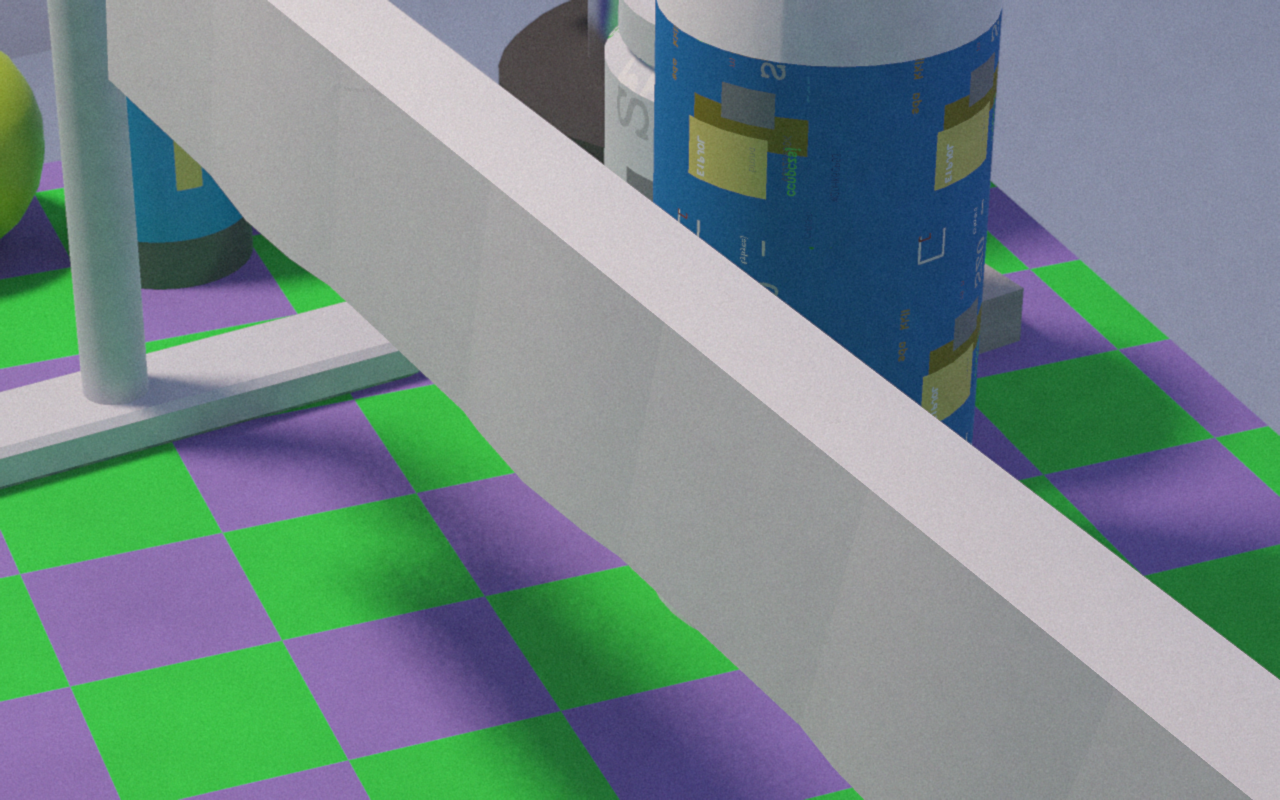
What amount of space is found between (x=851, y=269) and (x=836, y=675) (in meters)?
0.206

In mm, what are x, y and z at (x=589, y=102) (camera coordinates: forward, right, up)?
(932, -15, 86)

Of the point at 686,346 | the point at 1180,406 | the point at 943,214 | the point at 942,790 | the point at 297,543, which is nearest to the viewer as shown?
the point at 942,790

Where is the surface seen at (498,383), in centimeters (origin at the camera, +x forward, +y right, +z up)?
(59.2, -2.6, 0.3)

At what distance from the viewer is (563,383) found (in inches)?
22.36

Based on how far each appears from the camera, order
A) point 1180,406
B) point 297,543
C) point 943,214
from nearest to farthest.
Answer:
point 943,214 < point 297,543 < point 1180,406

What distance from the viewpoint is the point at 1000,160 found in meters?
3.144

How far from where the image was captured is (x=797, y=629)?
517mm

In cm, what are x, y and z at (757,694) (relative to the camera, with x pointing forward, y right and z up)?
(73.9, 2.7, -6.7)

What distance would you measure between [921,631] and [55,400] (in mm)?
395

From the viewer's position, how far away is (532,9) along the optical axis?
11.332ft

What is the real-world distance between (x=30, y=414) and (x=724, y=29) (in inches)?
9.34

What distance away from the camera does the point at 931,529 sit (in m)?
0.479

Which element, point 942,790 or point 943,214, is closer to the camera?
point 942,790

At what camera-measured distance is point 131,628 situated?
0.760 metres

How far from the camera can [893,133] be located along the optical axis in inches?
27.02

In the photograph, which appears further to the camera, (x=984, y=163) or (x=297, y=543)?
(x=297, y=543)

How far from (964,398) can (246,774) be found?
0.601ft

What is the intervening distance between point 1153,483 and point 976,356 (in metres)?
0.098

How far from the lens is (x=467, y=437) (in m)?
0.837

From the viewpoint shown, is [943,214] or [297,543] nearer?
[943,214]

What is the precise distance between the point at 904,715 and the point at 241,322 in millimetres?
431

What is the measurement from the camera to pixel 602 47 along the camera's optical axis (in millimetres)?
941
